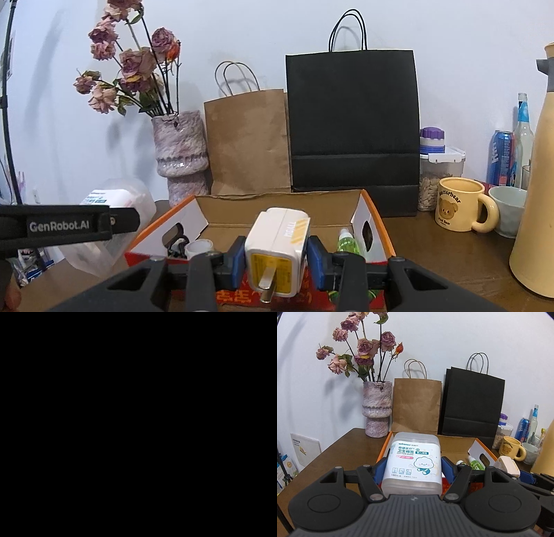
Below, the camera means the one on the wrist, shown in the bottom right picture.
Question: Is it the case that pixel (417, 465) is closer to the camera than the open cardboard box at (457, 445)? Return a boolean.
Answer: true

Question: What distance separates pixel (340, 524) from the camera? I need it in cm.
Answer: Pixel (340, 524) sits about 3.4 centimetres away.

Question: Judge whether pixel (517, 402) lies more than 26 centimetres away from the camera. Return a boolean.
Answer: true

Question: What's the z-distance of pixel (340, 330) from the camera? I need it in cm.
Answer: I'd estimate 35.0 centimetres.

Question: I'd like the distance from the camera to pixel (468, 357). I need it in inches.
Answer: Roughly 20.5 inches.

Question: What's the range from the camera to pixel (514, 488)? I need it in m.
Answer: 0.054 metres.

